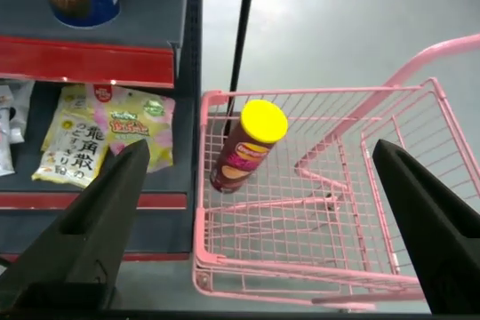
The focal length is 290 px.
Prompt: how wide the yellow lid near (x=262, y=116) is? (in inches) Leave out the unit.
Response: 3

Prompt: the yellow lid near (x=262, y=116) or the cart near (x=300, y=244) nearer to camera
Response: yellow lid

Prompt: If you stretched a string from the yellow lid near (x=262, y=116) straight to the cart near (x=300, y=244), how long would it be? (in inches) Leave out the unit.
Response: 33

